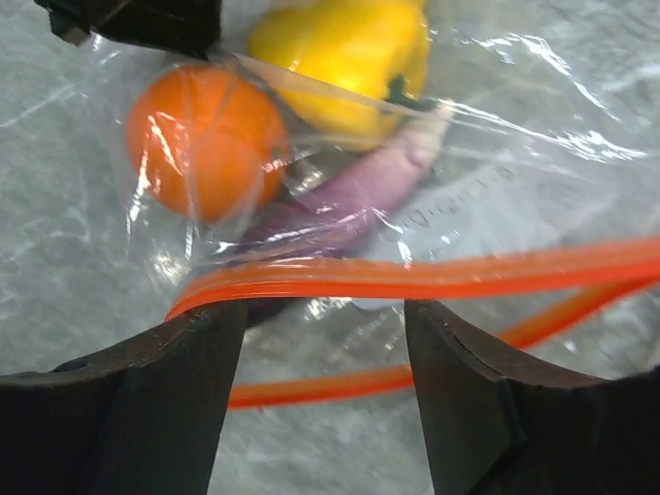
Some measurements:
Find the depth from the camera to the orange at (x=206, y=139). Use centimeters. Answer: 17.7 cm
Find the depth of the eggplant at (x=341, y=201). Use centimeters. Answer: 22.1 cm
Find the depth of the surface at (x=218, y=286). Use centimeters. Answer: 12.8 cm
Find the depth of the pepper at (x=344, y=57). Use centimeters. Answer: 18.5 cm
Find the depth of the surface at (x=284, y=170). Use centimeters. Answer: 20.3 cm
